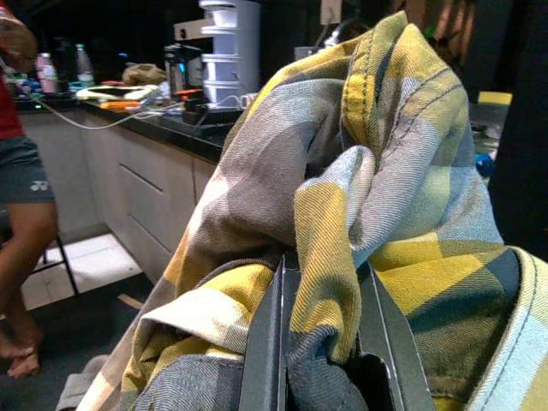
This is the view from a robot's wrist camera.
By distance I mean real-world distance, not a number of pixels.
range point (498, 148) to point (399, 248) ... 0.35 meters
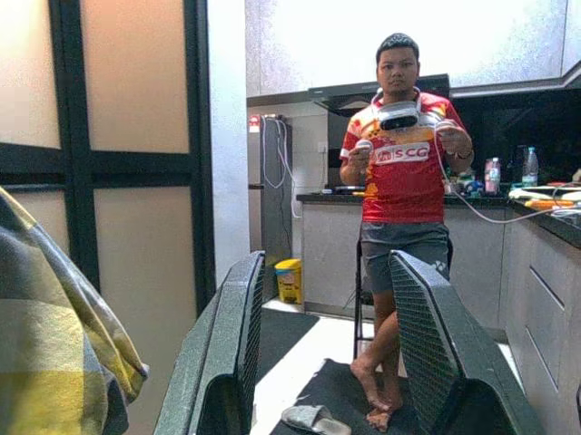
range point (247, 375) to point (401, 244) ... 1.25 meters
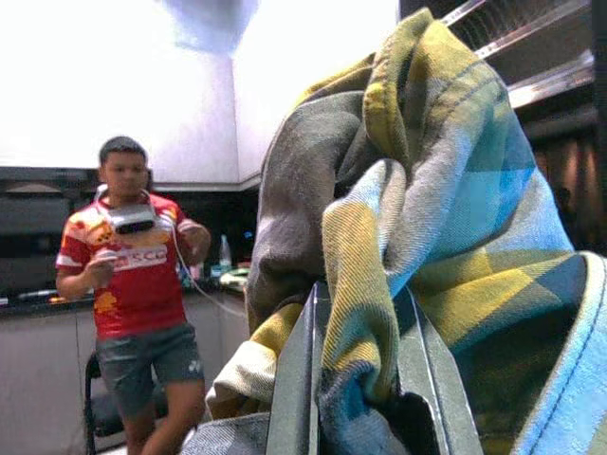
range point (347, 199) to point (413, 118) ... 0.04 meters
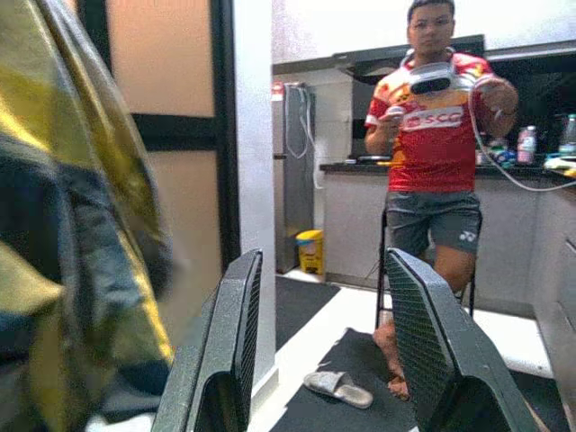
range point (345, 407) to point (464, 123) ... 1.00 meters
